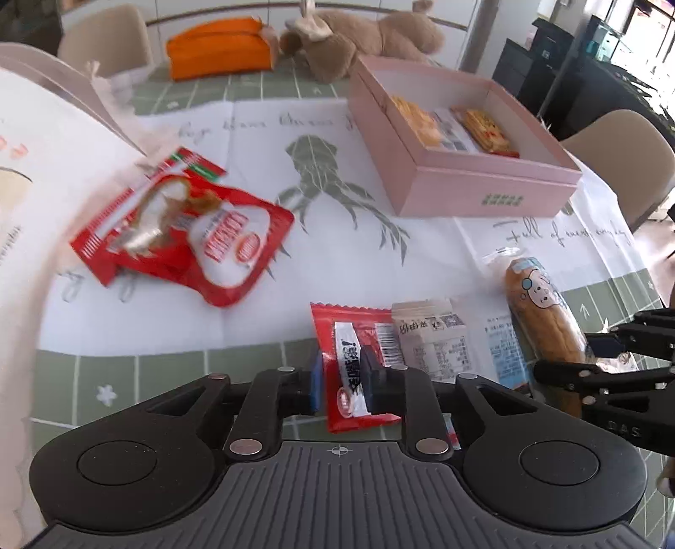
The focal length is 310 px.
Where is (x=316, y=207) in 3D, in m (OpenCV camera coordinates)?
(-0.017, -0.054, 0.241)

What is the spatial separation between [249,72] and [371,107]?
0.234 meters

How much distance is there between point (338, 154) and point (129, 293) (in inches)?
8.51

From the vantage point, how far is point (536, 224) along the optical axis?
27.2 cm

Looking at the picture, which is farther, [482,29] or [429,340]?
[482,29]

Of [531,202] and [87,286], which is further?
[531,202]

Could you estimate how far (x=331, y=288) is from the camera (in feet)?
0.676

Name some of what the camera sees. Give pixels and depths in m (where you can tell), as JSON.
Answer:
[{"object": "plush toy", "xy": [371, 38], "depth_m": 0.336}, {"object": "small snack packet", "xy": [354, 367]}, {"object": "white tablecloth", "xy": [422, 262], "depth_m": 0.226}]

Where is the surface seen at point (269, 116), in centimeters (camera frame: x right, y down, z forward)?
(-7.5, -17.6, 30.8)

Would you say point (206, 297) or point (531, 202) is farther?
point (531, 202)

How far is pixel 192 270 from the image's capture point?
18.7 centimetres

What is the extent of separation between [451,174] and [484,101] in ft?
0.801

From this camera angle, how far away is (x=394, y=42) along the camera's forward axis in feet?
1.155

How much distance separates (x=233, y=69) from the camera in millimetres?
359

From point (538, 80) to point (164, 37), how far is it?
84.55 inches

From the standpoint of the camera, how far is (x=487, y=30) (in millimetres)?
2018

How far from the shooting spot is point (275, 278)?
20.5 centimetres

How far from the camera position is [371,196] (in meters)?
0.256
